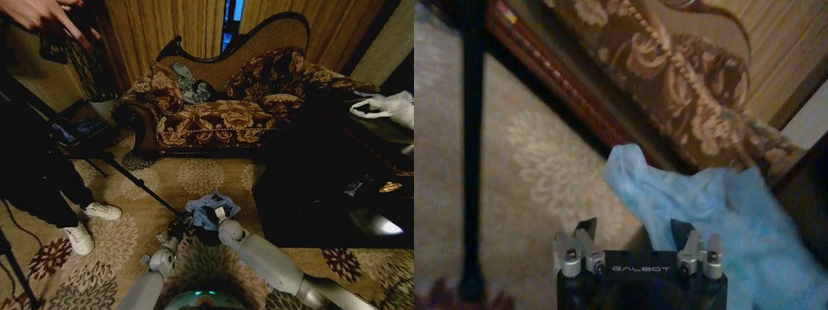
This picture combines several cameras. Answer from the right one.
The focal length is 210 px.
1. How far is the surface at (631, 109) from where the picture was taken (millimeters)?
~848 mm
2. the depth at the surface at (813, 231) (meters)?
~0.554 m
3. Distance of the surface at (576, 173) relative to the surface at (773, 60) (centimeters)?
~285.1 cm
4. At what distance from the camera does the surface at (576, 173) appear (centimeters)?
~72.6 cm
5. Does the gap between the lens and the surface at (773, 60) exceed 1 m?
yep
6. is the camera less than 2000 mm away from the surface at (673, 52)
yep
